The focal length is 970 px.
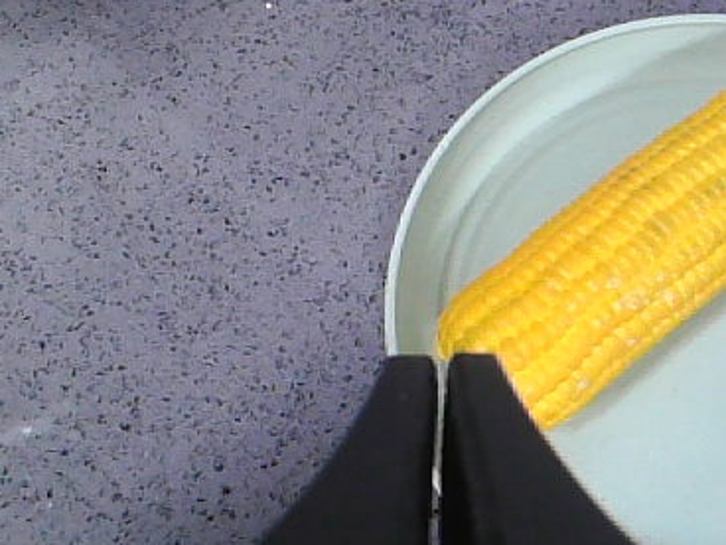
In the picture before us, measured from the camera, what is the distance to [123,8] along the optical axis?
1.243 feet

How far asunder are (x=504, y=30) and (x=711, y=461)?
0.163 meters

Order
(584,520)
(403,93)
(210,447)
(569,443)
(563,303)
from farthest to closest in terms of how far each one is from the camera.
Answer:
(403,93), (210,447), (569,443), (563,303), (584,520)

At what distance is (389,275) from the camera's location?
290 mm

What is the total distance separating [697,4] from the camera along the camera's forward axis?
334mm

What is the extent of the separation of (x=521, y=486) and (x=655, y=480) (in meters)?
0.209

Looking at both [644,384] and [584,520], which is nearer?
[584,520]

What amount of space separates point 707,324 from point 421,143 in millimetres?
113

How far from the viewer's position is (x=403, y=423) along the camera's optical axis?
9.8cm

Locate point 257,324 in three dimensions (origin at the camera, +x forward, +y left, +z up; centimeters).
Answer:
(32.5, 3.4, -1.7)

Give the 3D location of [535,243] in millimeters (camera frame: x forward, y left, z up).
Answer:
(268, -48, 8)

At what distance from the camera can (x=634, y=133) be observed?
1.026 ft

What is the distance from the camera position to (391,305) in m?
0.285

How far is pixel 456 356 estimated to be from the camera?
0.388 feet

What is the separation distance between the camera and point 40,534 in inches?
12.48

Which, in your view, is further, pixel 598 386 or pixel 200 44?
pixel 200 44

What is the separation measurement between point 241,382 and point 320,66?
117mm

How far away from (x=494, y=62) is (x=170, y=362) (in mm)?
151

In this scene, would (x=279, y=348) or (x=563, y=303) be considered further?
(x=279, y=348)

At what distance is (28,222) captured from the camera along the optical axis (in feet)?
1.163

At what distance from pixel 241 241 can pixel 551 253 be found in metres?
0.119

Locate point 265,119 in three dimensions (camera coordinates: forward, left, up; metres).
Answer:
(0.351, 0.035, 0.055)

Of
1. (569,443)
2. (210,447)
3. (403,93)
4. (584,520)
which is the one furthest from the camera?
(403,93)
